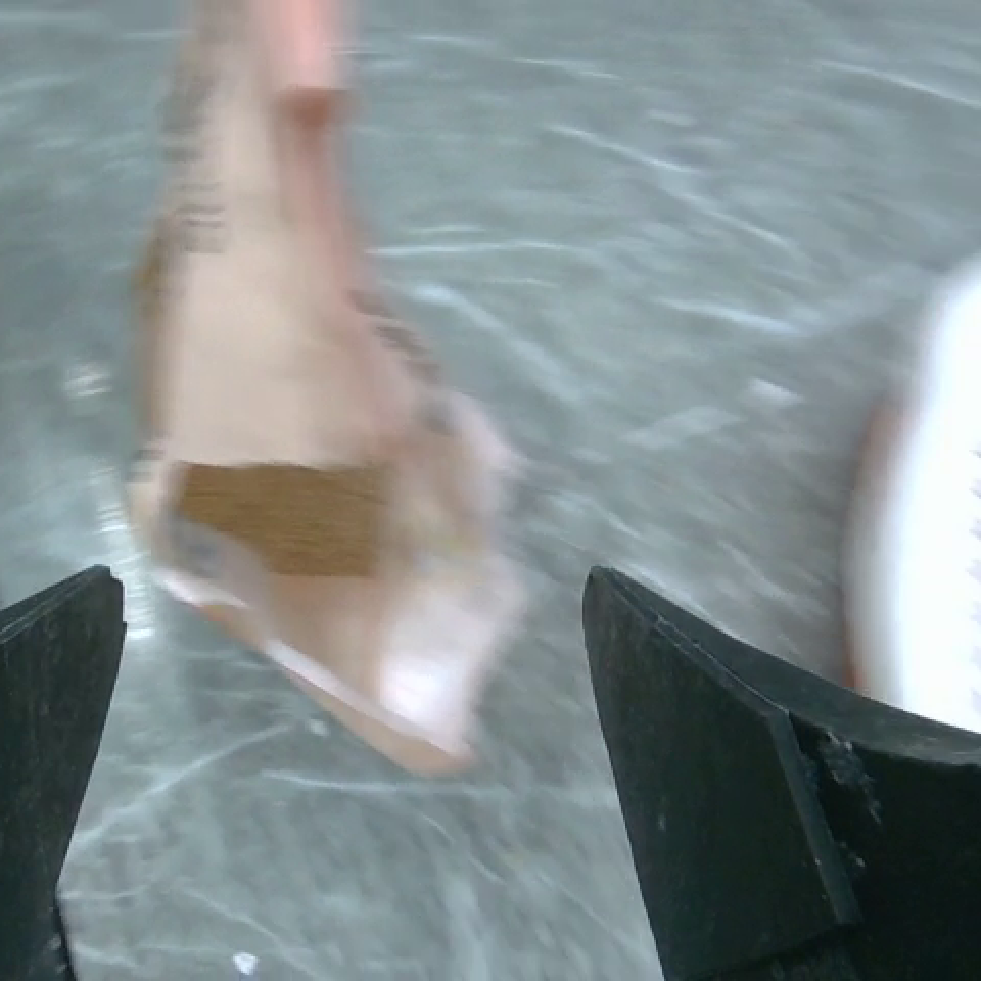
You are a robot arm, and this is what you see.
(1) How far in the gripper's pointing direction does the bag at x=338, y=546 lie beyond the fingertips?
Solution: 1.3 in
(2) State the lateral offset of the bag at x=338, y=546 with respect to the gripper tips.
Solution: left by 0.2 in
